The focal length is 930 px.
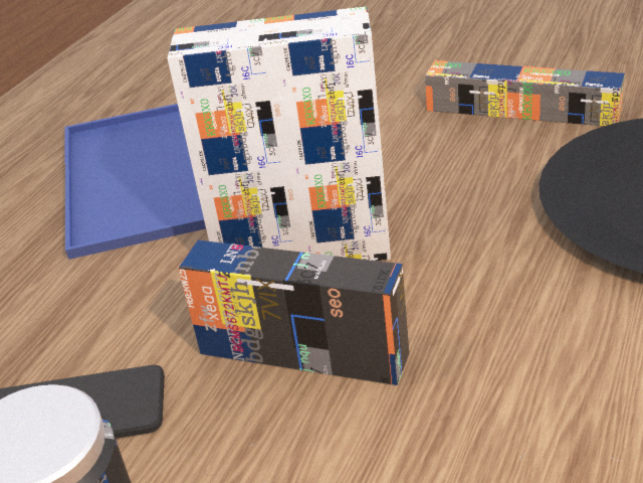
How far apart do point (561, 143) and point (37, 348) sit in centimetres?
56.0

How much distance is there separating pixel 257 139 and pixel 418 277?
0.618ft

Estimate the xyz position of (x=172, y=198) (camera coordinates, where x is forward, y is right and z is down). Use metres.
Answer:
(0.969, -0.155, -0.044)

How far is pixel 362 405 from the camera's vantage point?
2.326ft

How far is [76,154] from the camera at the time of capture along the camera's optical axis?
1068mm

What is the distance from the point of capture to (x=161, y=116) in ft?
3.675

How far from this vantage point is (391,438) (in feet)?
2.229

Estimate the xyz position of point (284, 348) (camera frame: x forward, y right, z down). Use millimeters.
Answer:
(737, -29, 85)

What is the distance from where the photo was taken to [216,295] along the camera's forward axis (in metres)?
0.725

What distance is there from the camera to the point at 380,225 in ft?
2.712

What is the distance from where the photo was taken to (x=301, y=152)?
780 mm

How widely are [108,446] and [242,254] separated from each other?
23.6cm

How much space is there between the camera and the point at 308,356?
73.3cm

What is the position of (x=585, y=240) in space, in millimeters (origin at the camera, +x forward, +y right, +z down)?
(809, 229, 0)

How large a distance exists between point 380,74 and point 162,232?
0.383 meters

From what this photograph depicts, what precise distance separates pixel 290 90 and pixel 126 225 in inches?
10.95

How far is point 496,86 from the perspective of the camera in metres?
1.012

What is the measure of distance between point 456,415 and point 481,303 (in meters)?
0.128
